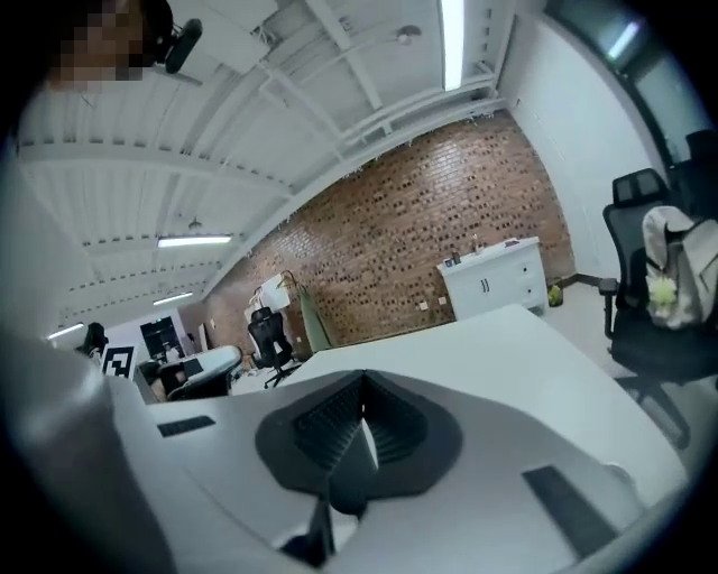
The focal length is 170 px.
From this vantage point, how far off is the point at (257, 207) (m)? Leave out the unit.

2.59

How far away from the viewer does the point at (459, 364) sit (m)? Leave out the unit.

0.31

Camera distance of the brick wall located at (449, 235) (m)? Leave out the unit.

1.82

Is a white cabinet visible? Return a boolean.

True

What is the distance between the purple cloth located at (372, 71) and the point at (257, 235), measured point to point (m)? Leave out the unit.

Not in frame

